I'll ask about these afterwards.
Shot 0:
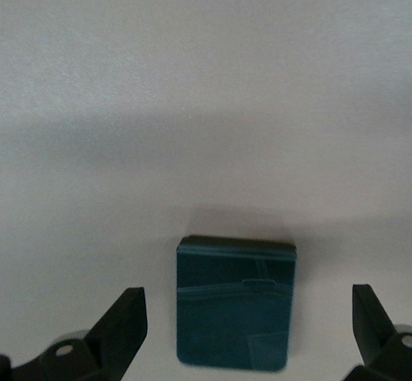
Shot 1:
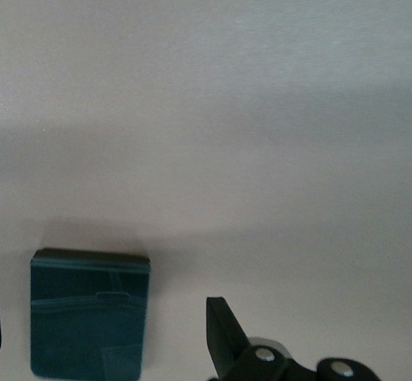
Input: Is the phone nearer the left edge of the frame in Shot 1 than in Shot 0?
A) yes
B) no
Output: A
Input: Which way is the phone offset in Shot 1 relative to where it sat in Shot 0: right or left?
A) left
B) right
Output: A
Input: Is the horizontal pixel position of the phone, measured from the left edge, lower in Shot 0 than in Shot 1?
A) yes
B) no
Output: B
